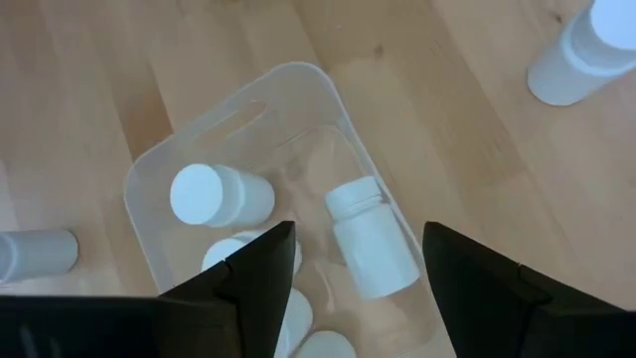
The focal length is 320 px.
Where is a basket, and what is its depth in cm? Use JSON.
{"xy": [160, 169], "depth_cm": 19.0}
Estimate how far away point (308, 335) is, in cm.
23.0
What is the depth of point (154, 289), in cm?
26.4
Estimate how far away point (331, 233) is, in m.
0.239
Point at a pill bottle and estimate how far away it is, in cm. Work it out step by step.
Location: (370, 239)
Edges: (347, 183), (395, 291)
Size in pixels = sqrt((395 - 347)^2 + (291 - 183)^2) = 118 px
True size ≈ 7.0 cm
Depth = focal length * true size / size in pixels = 320 * 7.0 / 118 = 19.0 cm
